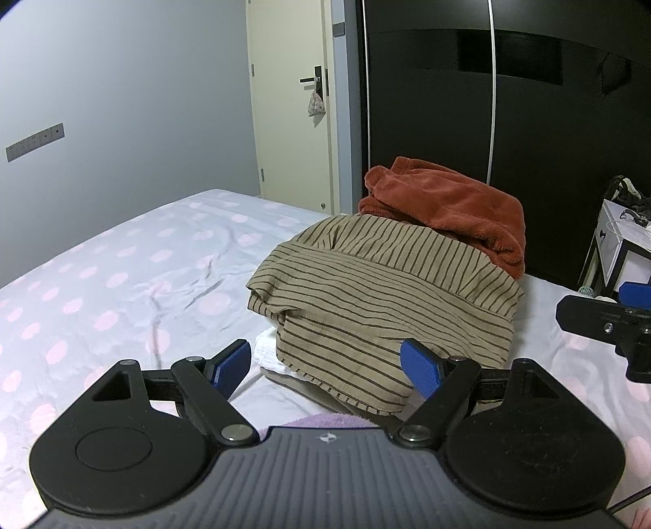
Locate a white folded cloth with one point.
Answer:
(269, 350)

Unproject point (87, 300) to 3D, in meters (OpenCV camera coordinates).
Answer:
(-0.588, 0.062, 0.565)

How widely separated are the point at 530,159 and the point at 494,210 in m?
0.93

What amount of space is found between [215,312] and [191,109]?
1.79m

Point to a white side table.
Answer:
[623, 252]

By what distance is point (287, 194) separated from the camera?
2.14 metres

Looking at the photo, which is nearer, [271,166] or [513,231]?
[513,231]

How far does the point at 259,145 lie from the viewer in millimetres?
2098

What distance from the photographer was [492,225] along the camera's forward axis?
1.246 ft

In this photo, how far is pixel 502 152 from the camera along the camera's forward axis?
3.619ft

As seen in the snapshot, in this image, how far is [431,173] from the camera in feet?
1.66

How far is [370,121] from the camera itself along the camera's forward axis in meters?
1.48

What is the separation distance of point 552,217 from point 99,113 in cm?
244.7

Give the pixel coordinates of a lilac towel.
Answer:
(326,421)

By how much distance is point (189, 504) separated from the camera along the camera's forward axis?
0.04m

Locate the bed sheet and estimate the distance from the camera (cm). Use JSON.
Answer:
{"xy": [102, 285], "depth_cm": 62.0}

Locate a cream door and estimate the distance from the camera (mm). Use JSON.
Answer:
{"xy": [293, 102], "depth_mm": 1710}

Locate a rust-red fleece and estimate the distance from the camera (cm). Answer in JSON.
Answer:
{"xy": [448, 204], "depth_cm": 42.8}

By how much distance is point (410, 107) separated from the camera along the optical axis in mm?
1296

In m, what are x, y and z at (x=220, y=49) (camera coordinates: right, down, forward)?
(-0.764, -1.585, 1.596)

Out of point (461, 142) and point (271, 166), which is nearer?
point (461, 142)

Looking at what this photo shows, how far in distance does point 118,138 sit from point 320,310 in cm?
185.4

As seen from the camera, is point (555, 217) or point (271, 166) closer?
point (555, 217)
